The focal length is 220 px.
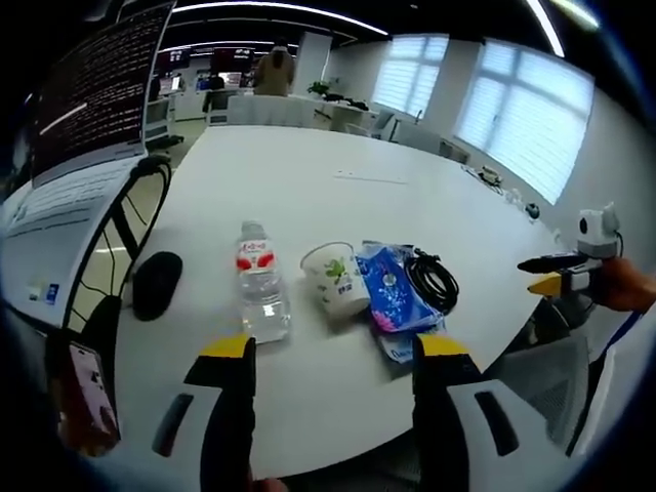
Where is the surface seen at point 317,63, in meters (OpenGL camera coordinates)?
(-0.460, 4.863, -4.279)

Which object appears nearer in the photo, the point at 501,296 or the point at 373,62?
the point at 501,296

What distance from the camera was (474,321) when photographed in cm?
29.9

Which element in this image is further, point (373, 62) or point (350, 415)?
point (373, 62)

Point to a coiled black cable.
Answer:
(432, 280)

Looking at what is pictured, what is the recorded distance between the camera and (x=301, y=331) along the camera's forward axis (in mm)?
236

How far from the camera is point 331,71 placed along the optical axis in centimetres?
482.5

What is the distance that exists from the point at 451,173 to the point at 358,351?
3.861ft

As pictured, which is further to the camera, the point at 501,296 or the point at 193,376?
the point at 501,296

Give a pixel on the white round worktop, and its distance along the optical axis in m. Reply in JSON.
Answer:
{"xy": [338, 215], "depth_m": 0.437}

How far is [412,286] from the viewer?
28.2cm

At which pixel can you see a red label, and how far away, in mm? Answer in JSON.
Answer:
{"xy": [257, 261], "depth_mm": 226}

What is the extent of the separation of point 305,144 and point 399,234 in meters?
0.561

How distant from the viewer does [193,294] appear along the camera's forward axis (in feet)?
0.750

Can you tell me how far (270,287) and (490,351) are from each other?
35.2cm

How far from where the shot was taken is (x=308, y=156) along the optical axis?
667 mm

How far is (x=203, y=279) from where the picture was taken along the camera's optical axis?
250 millimetres

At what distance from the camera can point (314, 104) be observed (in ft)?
9.790

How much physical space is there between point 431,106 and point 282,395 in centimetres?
376.4

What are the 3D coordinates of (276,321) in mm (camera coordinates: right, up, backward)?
(-66, -87, -227)
